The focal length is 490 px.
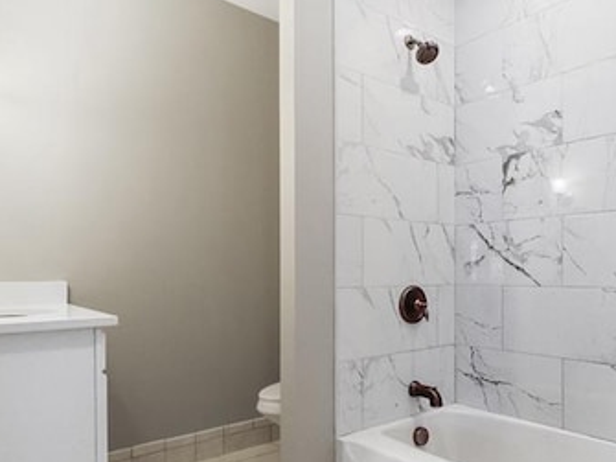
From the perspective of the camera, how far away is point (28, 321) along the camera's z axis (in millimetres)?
1658

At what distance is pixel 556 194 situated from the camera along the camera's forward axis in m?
1.82

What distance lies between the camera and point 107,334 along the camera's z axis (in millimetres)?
2541

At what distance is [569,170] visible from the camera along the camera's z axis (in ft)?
5.83

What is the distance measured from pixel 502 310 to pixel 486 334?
0.47ft

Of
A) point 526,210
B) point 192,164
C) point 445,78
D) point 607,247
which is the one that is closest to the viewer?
point 607,247

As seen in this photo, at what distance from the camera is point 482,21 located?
222cm

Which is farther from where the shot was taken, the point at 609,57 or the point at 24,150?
the point at 24,150

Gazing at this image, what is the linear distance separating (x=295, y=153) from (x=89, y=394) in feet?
3.46

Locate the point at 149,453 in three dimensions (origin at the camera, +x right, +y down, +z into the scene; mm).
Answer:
(-770, 1141, 2569)

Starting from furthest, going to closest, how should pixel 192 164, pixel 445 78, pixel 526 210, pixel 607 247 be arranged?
pixel 192 164 > pixel 445 78 > pixel 526 210 > pixel 607 247

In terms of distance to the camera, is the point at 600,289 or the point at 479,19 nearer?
the point at 600,289

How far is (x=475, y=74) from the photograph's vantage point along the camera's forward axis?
7.29 feet

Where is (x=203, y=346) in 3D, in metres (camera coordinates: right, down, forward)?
(-0.54, 0.65, 2.79)

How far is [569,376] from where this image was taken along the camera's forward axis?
5.56 ft

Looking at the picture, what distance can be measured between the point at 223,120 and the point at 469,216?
1513 mm

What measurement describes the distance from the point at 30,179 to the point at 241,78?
120 cm

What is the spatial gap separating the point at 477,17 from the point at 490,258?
1.11 metres

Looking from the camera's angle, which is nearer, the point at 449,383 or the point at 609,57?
the point at 609,57

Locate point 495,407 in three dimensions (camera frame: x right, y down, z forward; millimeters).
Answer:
(839, 787, 1974)

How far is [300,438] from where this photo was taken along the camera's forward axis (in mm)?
1774

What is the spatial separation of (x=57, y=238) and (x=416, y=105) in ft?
5.65

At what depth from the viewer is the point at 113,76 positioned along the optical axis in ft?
8.86
